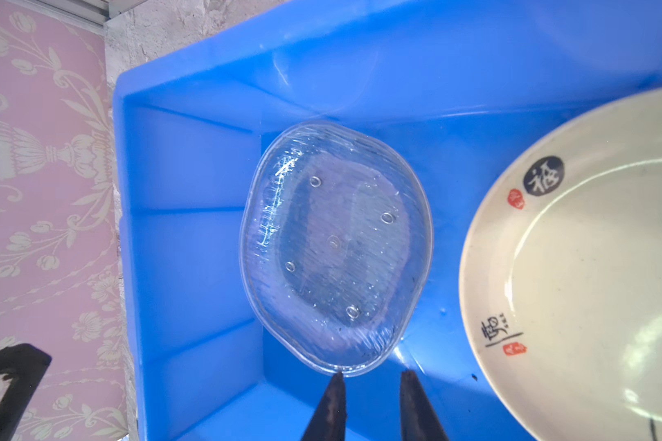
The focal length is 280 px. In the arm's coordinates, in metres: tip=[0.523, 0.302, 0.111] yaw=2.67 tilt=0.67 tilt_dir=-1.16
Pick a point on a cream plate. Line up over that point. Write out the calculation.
Cream plate: at (613, 288)
Where the gripper would land: (441, 311)
Offset right in the picture ≈ 0.077 m
Offset up in the picture ≈ 0.025 m
Picture right, in the arm's axes = (cos(yaw), sin(yaw)) = (cos(2.67), sin(2.67)) = (-0.891, 0.454)
Picture up, in the arm's axes = (-sin(yaw), cos(yaw)) = (-0.454, -0.891)
Move = offset right × picture right + offset up × picture up = 0.077 × (-0.891, 0.454) + 0.025 × (-0.454, -0.891) = (-0.080, 0.013) m
New position = tip + move = (0.523, 0.302) + (-0.080, 0.013) = (0.443, 0.315) m
Length of the move = √((-0.080)² + 0.013²) = 0.081 m
Lined up before moving (within 0.02 m)? 0.081 ≥ 0.02, so no
